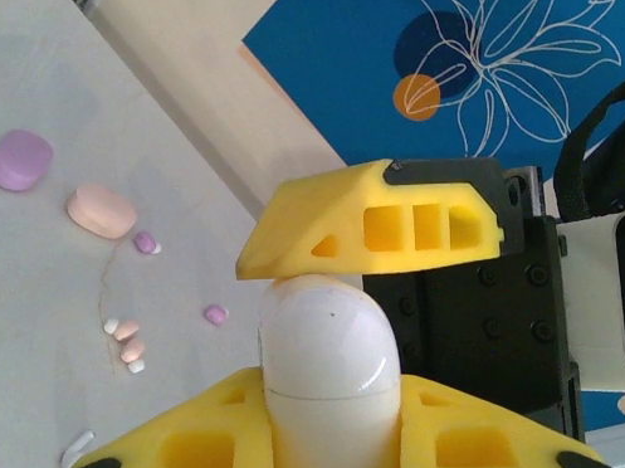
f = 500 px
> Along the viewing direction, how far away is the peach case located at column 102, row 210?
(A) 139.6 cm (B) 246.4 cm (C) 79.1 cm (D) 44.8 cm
D
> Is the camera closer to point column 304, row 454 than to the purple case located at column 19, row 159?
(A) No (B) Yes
B
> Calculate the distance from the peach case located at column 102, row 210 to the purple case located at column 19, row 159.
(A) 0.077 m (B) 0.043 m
A
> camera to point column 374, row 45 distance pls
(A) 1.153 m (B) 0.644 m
B
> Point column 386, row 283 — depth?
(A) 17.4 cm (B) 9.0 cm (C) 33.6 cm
A
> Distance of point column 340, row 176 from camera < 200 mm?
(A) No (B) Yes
B
